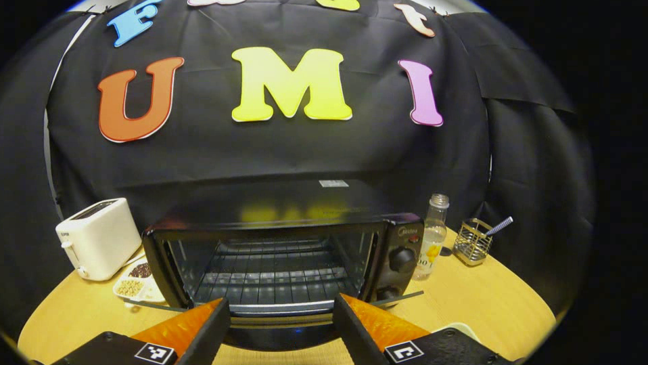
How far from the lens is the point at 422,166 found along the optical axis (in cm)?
67.7

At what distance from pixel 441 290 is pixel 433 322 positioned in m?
0.092

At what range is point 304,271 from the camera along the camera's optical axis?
325 millimetres

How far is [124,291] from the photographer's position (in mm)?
215

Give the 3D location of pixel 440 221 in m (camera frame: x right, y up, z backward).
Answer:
(0.215, -0.071, -0.346)

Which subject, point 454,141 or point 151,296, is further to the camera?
point 454,141

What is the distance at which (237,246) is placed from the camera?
1.241 ft

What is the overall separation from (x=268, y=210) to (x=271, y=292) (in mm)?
147

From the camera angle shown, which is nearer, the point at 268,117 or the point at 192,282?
the point at 192,282

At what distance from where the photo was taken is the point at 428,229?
35.0 cm

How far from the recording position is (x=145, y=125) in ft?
1.419

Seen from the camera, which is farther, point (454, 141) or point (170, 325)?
point (454, 141)

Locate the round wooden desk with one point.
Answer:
(481, 302)

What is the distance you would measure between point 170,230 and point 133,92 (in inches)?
23.10

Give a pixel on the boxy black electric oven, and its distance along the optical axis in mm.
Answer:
(286, 247), 396 mm

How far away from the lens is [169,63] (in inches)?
16.77

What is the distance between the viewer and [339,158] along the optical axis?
604 millimetres

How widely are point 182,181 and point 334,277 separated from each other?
1.533 feet

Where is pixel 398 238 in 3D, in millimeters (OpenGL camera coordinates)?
(85, -66, -223)
